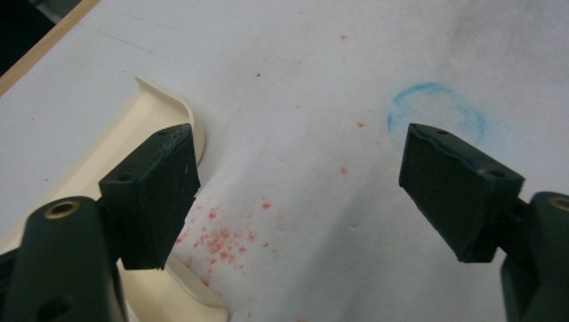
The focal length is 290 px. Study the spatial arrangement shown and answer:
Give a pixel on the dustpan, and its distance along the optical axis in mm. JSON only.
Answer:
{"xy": [133, 130], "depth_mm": 218}

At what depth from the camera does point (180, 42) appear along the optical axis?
0.835 feet

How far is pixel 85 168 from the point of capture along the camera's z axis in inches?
8.44

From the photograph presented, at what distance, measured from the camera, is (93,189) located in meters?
0.20

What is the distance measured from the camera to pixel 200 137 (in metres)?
0.19

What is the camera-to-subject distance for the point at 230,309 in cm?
14.1

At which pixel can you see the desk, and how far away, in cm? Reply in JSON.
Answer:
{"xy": [302, 46], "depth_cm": 20.6}

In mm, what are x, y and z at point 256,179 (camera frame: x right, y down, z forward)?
(-16, 10, 169)

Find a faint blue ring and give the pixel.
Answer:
(435, 112)

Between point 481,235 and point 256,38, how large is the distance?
0.667 feet

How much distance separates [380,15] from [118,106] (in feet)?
0.70

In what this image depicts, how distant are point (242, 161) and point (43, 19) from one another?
5.500 feet

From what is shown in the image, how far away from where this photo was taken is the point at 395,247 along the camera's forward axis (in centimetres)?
13.1

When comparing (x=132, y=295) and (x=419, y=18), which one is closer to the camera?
(x=132, y=295)

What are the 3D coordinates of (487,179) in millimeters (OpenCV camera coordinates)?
(48, 4, 69)

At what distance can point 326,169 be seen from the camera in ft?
0.52

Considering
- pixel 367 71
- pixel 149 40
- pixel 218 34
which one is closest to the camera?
pixel 367 71

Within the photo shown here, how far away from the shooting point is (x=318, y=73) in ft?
0.62

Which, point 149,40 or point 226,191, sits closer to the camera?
point 226,191
